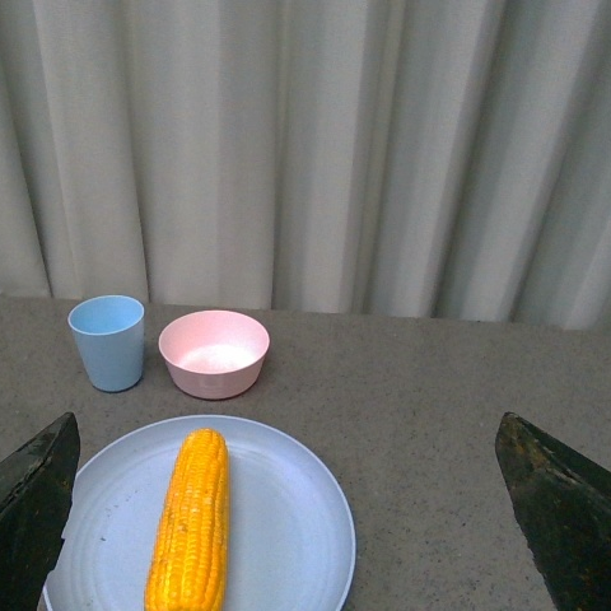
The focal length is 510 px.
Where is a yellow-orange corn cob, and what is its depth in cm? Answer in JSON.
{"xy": [189, 565], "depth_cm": 32.0}
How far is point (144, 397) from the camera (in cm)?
54.5
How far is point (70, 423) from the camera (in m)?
0.096
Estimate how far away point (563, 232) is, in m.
0.644
